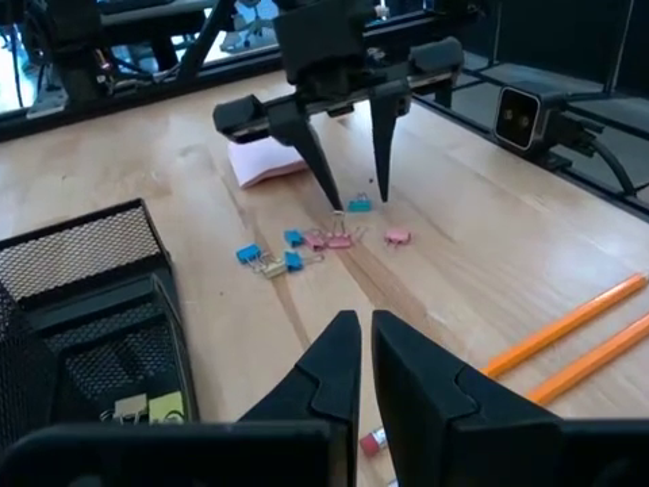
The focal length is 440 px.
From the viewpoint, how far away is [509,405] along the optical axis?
0.061 meters

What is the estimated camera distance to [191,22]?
101.8cm

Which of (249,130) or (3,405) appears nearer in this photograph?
(3,405)

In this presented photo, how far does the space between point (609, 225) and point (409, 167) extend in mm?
158

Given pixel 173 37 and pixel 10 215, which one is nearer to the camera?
pixel 10 215

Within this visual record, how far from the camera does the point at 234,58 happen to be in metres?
0.691

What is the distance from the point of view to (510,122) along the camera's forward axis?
36.9cm

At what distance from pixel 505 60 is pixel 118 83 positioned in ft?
10.211

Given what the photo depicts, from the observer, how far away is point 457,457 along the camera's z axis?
55 mm

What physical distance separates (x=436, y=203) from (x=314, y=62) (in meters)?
0.135

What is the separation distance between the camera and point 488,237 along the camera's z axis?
0.956 feet

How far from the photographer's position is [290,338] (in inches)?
9.58

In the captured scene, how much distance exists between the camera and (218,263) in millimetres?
307

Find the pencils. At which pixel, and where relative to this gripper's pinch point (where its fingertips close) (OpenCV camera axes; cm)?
(579,318), offset (12.3, 1.9, 11.6)

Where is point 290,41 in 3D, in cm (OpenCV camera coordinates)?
(-2.4, -13.9, 30.0)

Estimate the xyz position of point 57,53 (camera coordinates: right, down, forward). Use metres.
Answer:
(-0.362, -0.257, 0.584)

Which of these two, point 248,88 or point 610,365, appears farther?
point 248,88

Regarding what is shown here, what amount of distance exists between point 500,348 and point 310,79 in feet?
0.709
